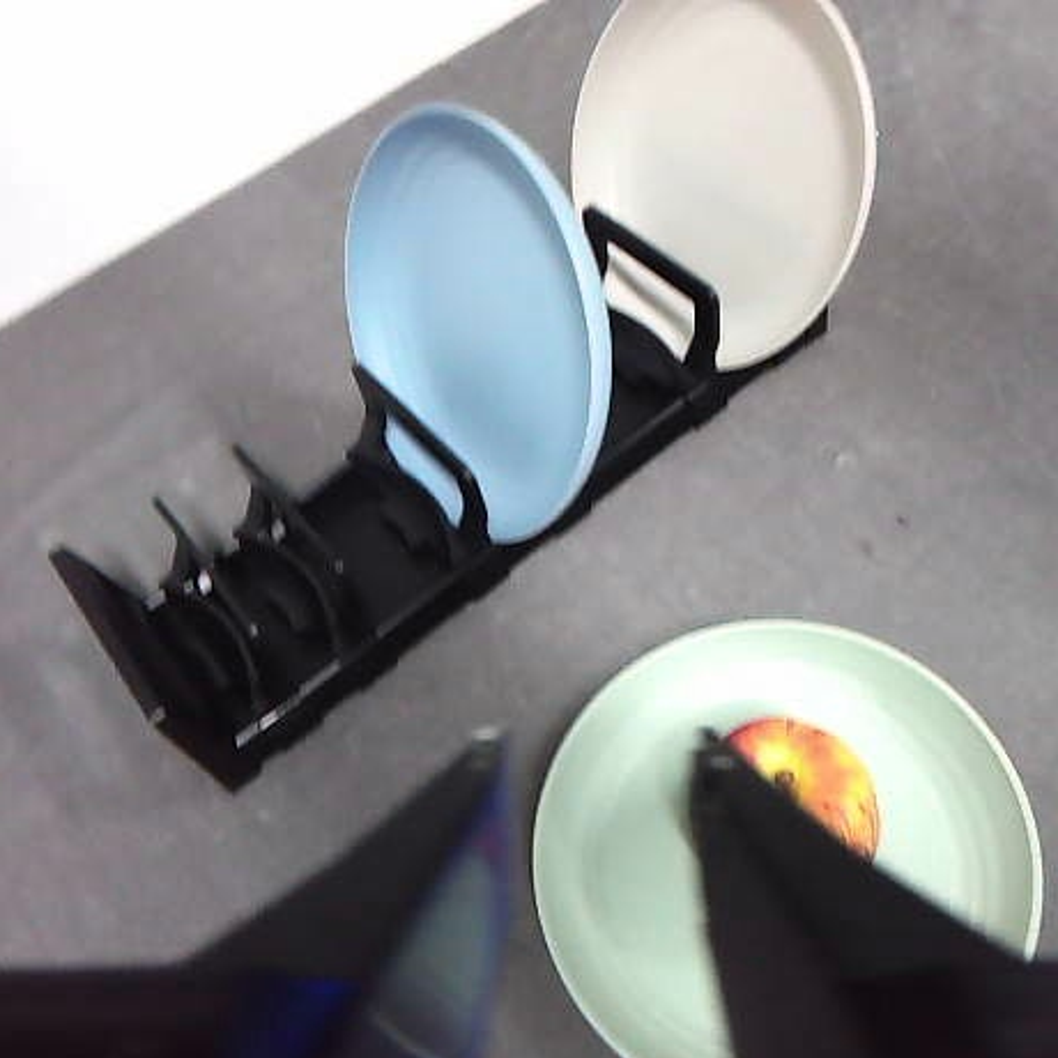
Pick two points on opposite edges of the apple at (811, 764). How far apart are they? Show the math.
Physical size ~ 6.1 cm
Opposite edges: (757, 719), (879, 821)
Size in the image = sqrt((879 - 757)**2 + (821 - 719)**2) = 159 px
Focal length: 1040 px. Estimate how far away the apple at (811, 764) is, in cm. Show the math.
Depth = focal length * physical size / size in the image = 1040 * 6.1 / 159 = 39.9 cm
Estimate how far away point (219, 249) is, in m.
0.730
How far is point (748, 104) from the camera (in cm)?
53.6
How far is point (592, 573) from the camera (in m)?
0.538
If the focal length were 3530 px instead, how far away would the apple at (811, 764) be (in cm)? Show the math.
Depth = focal length * physical size / size in the image = 3530 * 6.1 / 159 = 135.4 cm
